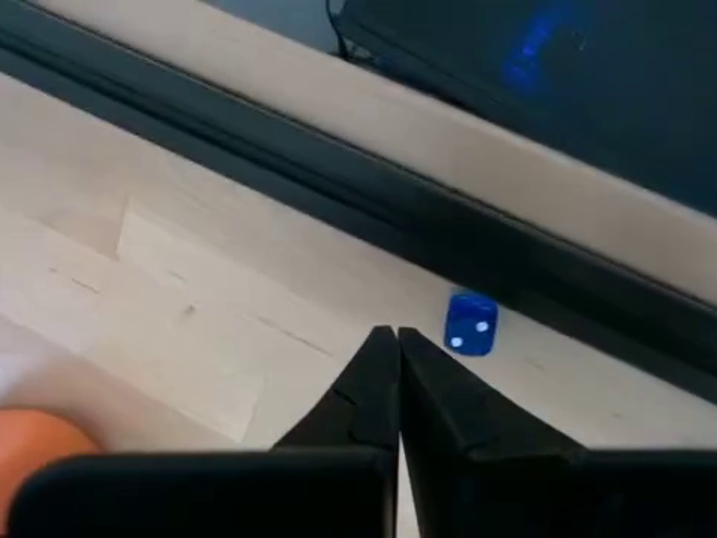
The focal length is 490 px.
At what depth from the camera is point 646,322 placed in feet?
0.41

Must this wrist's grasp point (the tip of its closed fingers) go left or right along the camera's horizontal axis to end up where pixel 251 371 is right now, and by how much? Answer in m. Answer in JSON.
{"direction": "left", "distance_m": 0.047}

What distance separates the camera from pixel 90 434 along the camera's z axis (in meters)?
0.20

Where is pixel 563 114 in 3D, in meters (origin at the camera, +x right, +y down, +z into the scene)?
(0.052, -0.039, 0.122)

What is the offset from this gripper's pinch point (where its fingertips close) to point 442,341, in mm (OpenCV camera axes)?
(16, 4, 38)

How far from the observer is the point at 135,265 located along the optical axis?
0.17 m

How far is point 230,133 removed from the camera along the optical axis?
0.14 meters

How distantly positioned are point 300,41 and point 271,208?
0.05 metres

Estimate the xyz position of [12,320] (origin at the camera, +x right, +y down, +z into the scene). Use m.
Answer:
(-0.138, 0.021, 0.191)

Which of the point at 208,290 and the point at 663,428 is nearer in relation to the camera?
the point at 663,428

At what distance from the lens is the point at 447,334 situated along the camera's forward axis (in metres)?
0.14

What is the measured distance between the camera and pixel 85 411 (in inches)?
7.67

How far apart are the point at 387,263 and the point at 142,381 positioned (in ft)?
0.35

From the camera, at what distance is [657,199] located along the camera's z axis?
0.12 meters

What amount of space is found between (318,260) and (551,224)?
0.07m

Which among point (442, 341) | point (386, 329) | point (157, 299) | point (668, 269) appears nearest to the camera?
point (386, 329)

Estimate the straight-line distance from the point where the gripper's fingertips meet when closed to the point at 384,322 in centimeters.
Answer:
4.1

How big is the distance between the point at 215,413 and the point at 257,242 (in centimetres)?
6.9

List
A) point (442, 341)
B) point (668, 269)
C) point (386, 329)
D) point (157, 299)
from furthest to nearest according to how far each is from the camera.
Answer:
1. point (157, 299)
2. point (442, 341)
3. point (668, 269)
4. point (386, 329)

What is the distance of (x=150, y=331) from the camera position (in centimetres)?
17.5

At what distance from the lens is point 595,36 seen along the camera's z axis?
0.12 meters

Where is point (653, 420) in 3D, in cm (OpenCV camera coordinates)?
(8.4, 4.3, 13.8)

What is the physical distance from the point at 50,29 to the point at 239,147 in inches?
2.78

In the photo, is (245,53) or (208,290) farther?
(208,290)

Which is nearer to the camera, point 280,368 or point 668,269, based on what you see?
point 668,269

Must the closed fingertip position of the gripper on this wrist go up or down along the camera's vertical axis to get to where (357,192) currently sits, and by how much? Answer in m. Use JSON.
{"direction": "up", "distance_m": 0.040}

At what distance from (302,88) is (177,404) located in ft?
0.40
